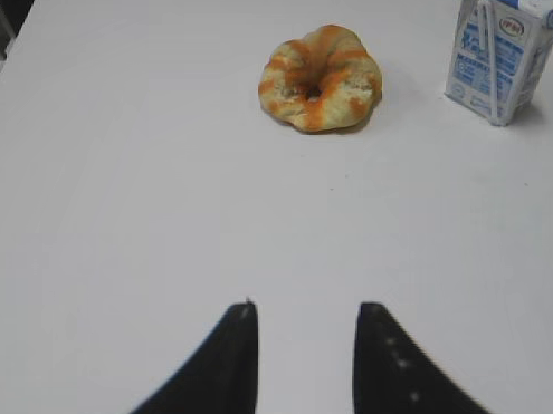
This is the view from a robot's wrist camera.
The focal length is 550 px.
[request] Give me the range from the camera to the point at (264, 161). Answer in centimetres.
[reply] Looks like 43.2 centimetres.
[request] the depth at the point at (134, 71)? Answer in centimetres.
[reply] Its depth is about 51.0 centimetres.
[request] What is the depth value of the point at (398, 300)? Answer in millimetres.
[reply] Approximately 351 millimetres.
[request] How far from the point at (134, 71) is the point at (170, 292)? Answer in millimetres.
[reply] Close to 240 millimetres.
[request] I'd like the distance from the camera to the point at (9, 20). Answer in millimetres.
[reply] It's roughly 734 millimetres from the lens.
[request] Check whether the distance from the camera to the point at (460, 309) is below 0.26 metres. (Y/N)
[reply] N
